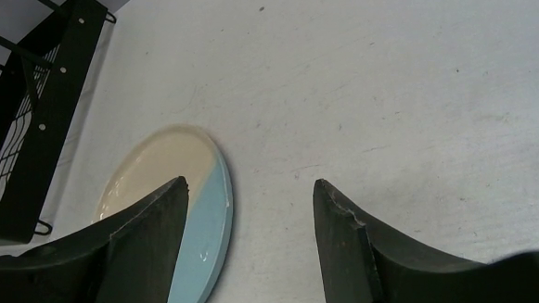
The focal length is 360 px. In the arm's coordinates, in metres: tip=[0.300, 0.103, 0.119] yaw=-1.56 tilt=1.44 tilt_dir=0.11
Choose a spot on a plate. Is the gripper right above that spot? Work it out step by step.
Plate: at (178, 151)
Spot straight below the gripper: (360, 243)
Error right in the image ≈ -0.172 m
Error up in the image ≈ 0.115 m
Image right, in the arm's axes = (cos(yaw), sin(yaw)) = (cos(-1.56), sin(-1.56)) = (0.011, -1.000)
Image up, in the arm's axes = (-sin(yaw), cos(yaw)) = (1.000, 0.011)
Move = error right × image right + error up × image up = -0.172 × (0.011, -1.000) + 0.115 × (1.000, 0.011) = (0.113, 0.173) m
New position = tip + move = (0.300, 0.103) + (0.113, 0.173) = (0.413, 0.276) m
Distance to move = √(0.113² + 0.173²) = 0.207 m
Lined up (within 0.02 m)? 0.207 ≥ 0.02, so no
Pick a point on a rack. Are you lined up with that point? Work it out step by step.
Rack: at (18, 170)
Spot straight below the gripper: (360, 243)
Error right in the image ≈ -0.411 m
Error up in the image ≈ 0.141 m
Image right, in the arm's axes = (cos(yaw), sin(yaw)) = (cos(-1.56), sin(-1.56)) = (0.011, -1.000)
Image up, in the arm's axes = (-sin(yaw), cos(yaw)) = (1.000, 0.011)
Move = error right × image right + error up × image up = -0.411 × (0.011, -1.000) + 0.141 × (1.000, 0.011) = (0.136, 0.413) m
New position = tip + move = (0.300, 0.103) + (0.136, 0.413) = (0.436, 0.516) m
Distance to move = √(0.136² + 0.413²) = 0.435 m
Lined up (within 0.02 m)? 0.435 ≥ 0.02, so no
